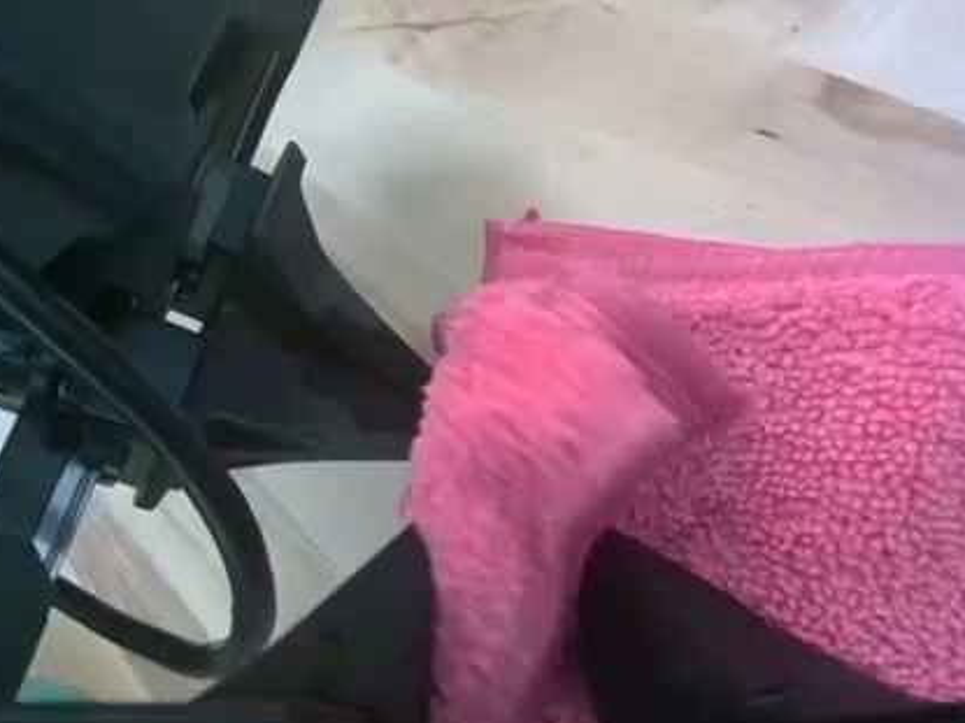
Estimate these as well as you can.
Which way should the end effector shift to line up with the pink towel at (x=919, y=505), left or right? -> right
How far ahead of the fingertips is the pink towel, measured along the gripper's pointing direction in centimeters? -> around 2 centimetres
